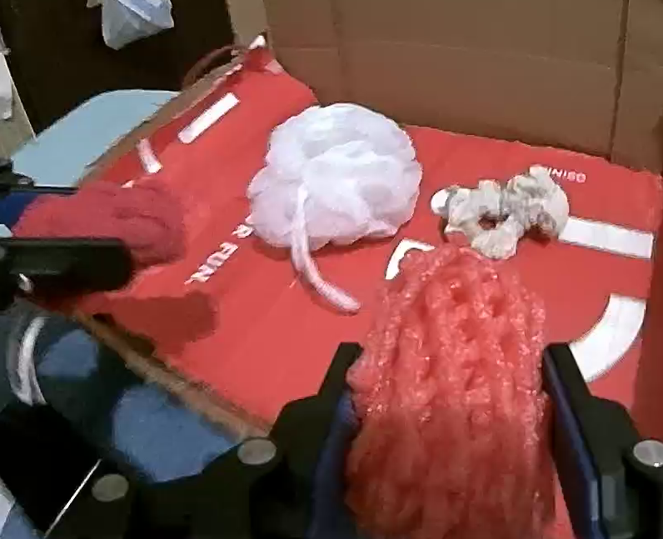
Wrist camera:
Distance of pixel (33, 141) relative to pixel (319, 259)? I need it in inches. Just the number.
20.2
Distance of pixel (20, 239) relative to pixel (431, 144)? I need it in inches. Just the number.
11.4
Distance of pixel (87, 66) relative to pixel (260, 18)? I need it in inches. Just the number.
44.6
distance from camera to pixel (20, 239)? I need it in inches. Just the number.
5.2
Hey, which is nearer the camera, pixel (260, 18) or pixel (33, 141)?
pixel (260, 18)
